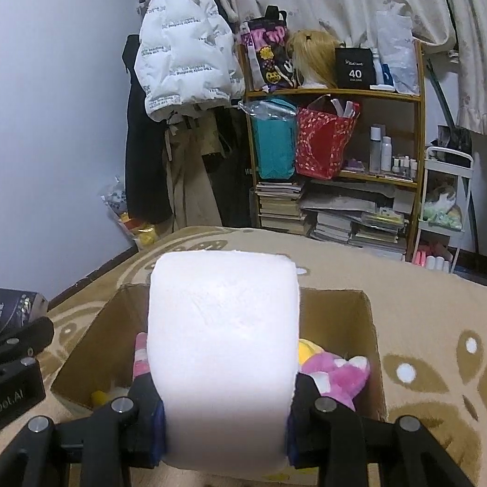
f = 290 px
By my estimate, the tissue pack is 6 inches from the camera.
From where the picture was taken, the round pink-and-white swirl lollipop cushion is about 3 inches away.
